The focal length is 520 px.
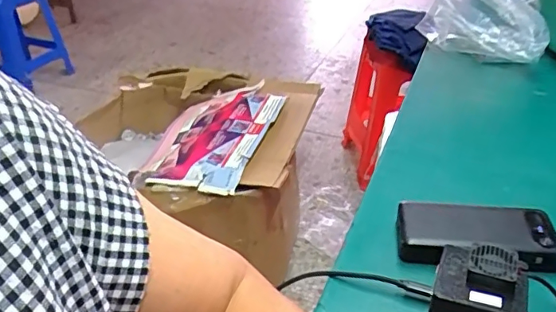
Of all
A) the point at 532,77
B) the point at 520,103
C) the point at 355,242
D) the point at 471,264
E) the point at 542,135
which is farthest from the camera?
the point at 532,77

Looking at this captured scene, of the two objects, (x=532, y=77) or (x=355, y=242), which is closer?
(x=355, y=242)

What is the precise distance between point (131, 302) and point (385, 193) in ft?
1.32

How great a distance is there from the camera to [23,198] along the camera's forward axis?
0.22 metres

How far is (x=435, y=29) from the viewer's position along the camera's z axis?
105.2 centimetres

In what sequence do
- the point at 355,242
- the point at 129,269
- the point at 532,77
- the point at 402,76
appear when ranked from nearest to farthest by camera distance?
the point at 129,269
the point at 355,242
the point at 532,77
the point at 402,76

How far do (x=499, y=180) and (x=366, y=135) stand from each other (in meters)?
1.21

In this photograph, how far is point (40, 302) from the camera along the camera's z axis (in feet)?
0.69

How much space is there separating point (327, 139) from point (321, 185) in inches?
12.35

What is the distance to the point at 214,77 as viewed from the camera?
1655 millimetres

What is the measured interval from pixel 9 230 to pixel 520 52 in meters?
0.89

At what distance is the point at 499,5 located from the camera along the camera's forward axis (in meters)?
0.92

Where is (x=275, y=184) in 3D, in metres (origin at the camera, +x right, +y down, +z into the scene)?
(-0.006, 0.066, 1.209)

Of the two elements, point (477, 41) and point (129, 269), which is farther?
point (477, 41)

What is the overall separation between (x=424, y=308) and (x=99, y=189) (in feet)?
1.04

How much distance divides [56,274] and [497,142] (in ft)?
1.89

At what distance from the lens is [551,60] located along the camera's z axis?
0.93 metres

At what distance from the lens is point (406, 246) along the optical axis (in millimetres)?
505

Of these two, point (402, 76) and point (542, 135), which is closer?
point (542, 135)

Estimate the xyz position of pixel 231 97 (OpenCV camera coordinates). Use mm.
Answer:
(-138, -175, 1577)

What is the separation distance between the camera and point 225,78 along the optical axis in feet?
5.49

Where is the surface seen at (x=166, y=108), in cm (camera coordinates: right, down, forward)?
(-36.4, -15.5, 173.3)

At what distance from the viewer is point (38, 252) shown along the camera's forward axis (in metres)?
0.22
